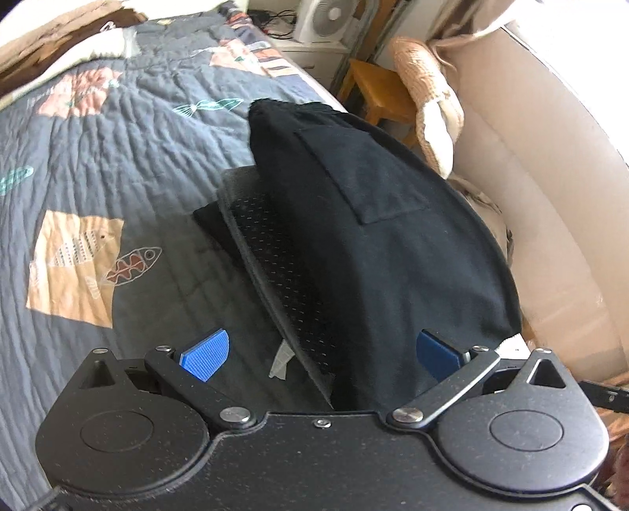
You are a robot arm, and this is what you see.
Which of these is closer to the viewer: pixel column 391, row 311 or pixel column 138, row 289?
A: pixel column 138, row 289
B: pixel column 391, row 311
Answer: B
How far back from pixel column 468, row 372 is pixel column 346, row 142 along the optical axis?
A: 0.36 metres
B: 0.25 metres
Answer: B
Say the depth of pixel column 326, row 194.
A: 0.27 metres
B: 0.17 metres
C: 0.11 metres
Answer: A
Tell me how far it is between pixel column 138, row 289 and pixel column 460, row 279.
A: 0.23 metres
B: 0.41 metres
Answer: B
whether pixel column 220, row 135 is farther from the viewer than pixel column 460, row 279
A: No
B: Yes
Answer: B
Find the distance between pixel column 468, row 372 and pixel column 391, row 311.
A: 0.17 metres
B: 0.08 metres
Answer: A
